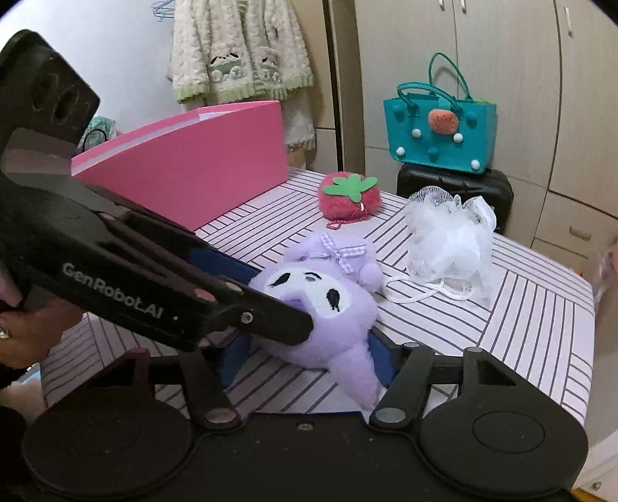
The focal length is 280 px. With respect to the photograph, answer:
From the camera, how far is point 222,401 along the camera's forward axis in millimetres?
62

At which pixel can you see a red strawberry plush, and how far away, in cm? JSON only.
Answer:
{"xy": [350, 197], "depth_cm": 25.9}

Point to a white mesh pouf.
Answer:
(448, 239)

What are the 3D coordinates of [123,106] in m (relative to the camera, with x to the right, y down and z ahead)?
(-0.938, -0.841, 1.098)

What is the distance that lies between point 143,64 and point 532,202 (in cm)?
185.9

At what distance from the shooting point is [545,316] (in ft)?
0.511

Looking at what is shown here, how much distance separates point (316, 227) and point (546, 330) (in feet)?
0.727

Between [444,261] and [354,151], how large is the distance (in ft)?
3.660

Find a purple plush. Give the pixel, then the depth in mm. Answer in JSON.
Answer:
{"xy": [328, 309], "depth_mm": 143}

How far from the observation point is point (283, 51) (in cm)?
90.7

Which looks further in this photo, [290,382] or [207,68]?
[207,68]

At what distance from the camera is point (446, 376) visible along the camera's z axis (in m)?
0.080

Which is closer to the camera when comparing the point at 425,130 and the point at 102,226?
the point at 102,226

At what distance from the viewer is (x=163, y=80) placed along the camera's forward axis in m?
1.180

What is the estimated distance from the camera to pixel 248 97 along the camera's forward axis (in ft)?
3.014

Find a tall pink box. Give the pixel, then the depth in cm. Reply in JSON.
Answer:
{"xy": [185, 167], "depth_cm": 25.6}

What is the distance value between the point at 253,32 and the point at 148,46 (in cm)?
71.2

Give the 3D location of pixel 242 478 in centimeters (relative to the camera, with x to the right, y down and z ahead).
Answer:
(-1.0, 3.6, 3.9)

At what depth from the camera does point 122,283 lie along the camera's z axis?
0.220ft

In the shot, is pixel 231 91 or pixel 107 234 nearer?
pixel 107 234

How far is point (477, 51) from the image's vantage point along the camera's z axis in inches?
22.45
